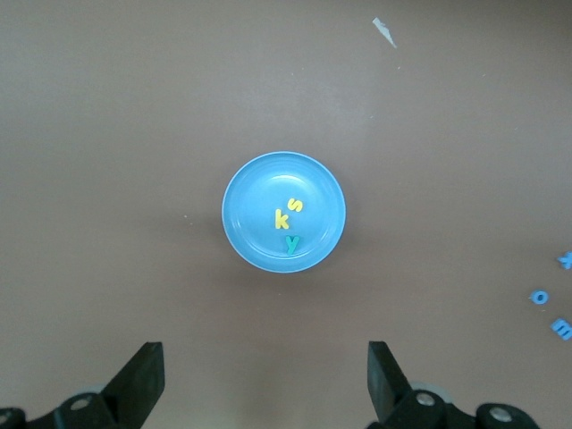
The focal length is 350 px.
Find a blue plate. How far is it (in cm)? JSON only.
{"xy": [282, 201], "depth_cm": 56.9}
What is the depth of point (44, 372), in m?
0.634
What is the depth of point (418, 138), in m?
0.556
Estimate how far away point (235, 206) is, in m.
0.561
